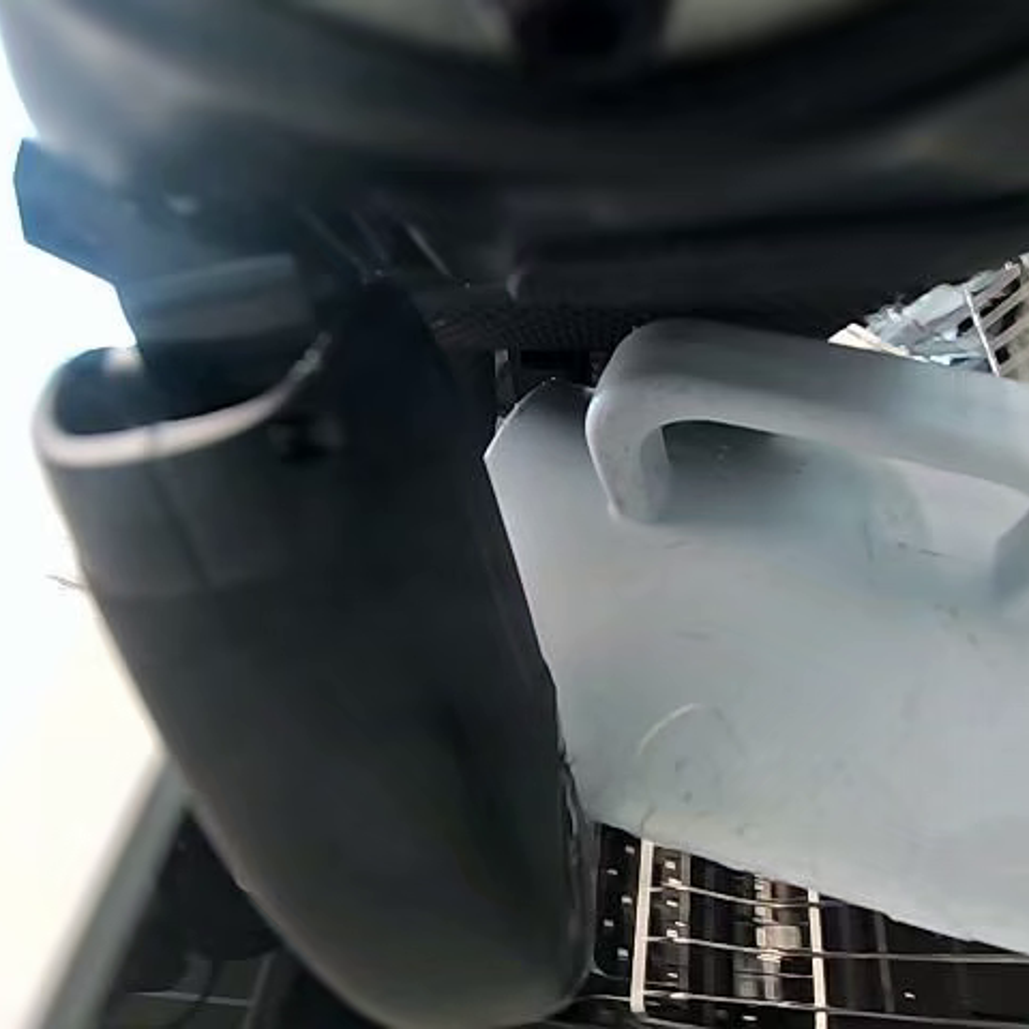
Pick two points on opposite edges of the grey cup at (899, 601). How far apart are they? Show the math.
Real span ≈ 6.6 cm
Opposite edges: (823, 893), (961, 369)
Span in the image = √((961 - 823)² + (893 - 369)²) = 542 px
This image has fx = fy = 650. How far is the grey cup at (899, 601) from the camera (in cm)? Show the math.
Depth = focal length · real span / span in the image = 650 · 6.6 / 542 = 7.9 cm
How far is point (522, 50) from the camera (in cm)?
4.4
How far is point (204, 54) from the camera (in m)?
0.04
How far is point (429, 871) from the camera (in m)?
0.07
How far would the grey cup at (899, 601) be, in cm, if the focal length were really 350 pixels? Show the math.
Depth = focal length · real span / span in the image = 350 · 6.6 / 542 = 4.3 cm
